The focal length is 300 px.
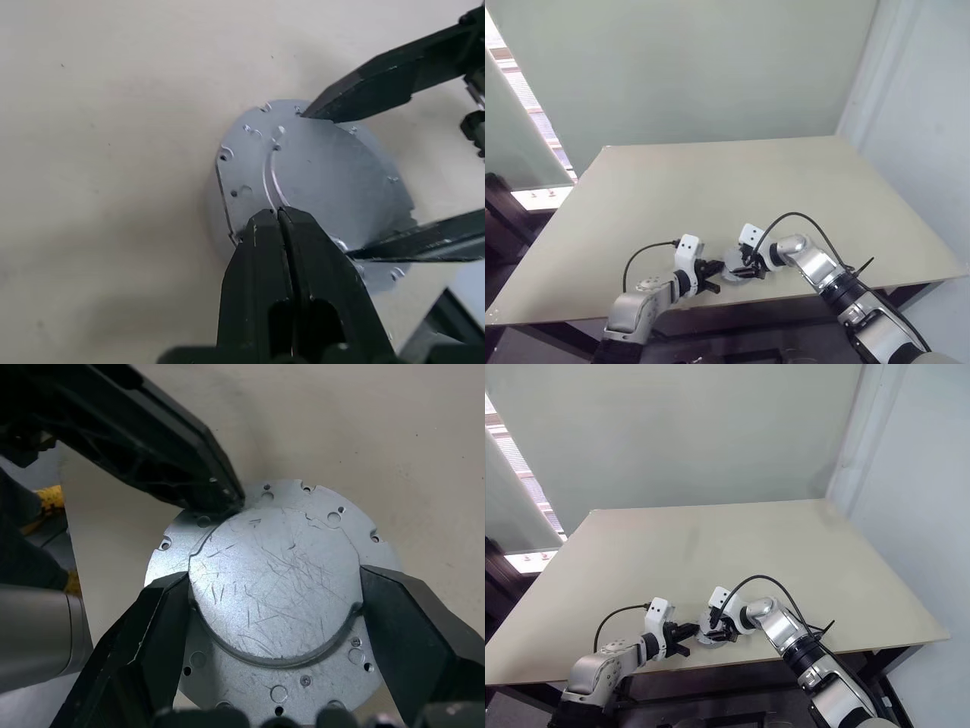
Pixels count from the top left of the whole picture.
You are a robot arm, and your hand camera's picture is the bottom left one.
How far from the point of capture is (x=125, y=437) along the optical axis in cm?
8.1

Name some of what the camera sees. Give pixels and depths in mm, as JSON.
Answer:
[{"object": "round silver metal disc", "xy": [276, 591], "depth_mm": 95}]

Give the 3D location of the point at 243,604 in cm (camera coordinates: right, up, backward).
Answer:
(0.1, -1.9, -9.4)

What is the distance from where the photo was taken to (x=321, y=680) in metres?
0.088

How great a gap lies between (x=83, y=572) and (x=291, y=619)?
0.098m

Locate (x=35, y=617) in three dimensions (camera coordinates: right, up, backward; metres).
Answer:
(-0.181, -0.065, -0.263)

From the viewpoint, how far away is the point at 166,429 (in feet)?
0.266

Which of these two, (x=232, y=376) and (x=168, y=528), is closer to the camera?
(x=168, y=528)

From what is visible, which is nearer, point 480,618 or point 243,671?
point 243,671

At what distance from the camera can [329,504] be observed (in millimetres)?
112

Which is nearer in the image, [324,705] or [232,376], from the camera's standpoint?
[324,705]

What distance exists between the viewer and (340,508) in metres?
0.112

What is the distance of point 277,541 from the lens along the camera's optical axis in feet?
0.336

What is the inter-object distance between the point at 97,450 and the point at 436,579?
15.0 cm

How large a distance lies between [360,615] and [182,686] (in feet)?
0.193

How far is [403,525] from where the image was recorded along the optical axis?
14.6 cm

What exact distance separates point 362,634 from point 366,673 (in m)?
0.011

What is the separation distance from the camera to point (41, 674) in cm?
26.9
